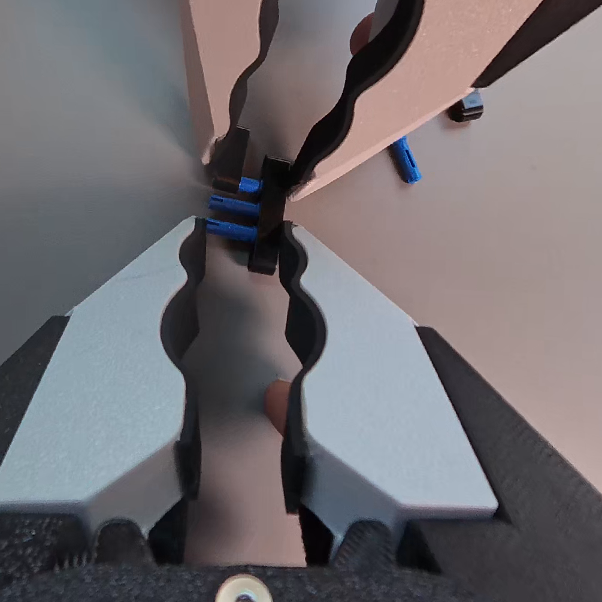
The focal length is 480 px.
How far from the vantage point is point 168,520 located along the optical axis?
140 mm

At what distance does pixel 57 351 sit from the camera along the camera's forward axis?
83mm

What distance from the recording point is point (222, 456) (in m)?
0.147

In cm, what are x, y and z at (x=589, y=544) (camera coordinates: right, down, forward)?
(3.4, 2.9, 6.6)

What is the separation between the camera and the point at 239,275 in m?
0.154

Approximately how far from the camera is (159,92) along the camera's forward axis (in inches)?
5.93

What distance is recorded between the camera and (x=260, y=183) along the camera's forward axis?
0.498ft

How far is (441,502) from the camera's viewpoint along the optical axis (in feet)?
0.223

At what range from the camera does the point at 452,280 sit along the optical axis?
0.576 feet

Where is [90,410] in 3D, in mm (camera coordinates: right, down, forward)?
(-34, 17, 73)

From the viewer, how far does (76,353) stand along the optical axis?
0.083 m
